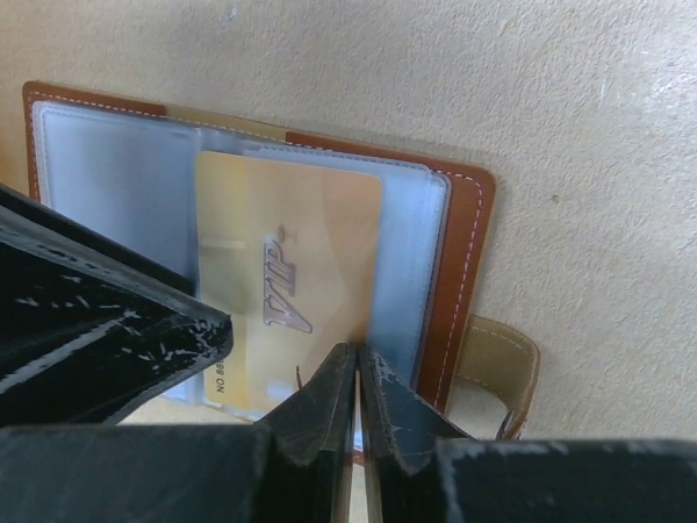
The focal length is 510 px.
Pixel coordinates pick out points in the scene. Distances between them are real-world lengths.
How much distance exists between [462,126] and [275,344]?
0.086m

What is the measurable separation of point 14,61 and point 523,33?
0.168 meters

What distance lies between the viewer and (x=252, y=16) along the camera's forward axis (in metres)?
0.140

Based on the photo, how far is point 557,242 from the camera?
0.416ft

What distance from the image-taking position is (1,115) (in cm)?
18.6

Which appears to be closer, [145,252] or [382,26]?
[382,26]

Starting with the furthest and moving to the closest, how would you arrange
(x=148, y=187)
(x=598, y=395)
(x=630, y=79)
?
(x=148, y=187), (x=598, y=395), (x=630, y=79)

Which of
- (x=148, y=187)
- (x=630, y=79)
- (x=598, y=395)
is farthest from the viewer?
(x=148, y=187)

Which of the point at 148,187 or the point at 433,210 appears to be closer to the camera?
the point at 433,210

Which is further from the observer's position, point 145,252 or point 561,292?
point 145,252

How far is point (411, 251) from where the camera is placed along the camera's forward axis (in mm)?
135

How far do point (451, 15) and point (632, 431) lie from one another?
0.118 m

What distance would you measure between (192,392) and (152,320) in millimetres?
69

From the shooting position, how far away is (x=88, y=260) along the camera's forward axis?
106 millimetres

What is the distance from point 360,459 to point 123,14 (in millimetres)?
157

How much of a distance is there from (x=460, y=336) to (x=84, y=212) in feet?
0.420

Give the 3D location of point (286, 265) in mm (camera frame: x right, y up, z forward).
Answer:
(-18, -1, 149)

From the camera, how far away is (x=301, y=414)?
8.7cm

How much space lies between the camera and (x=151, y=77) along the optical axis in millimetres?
158

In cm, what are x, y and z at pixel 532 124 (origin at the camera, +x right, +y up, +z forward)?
(4.5, 3.3, 12.2)

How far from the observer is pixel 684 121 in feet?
0.359

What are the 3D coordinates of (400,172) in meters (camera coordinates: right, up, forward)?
(0.013, 0.023, 0.130)

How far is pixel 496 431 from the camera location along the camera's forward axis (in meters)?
0.148
